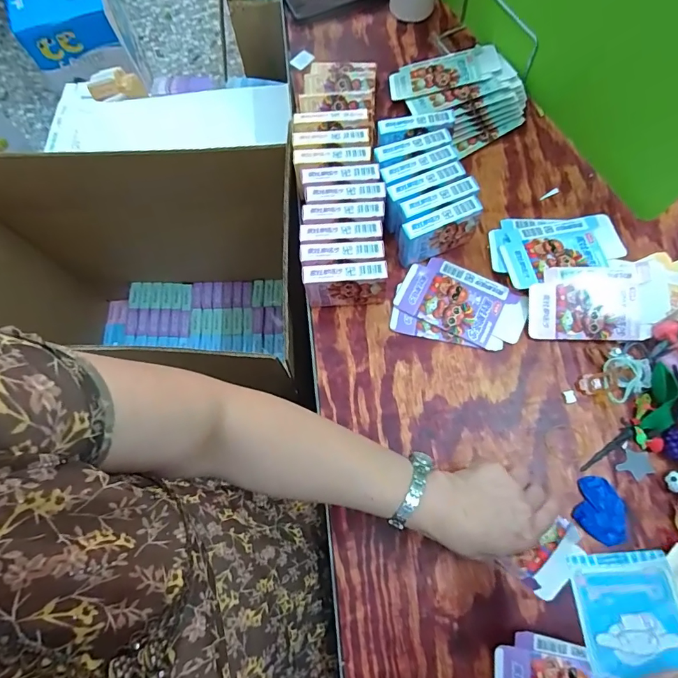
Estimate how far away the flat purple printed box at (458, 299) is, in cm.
52.7
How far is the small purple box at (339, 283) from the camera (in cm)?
50.3
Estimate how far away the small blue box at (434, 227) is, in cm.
51.8
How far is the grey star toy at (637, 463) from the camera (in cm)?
47.2
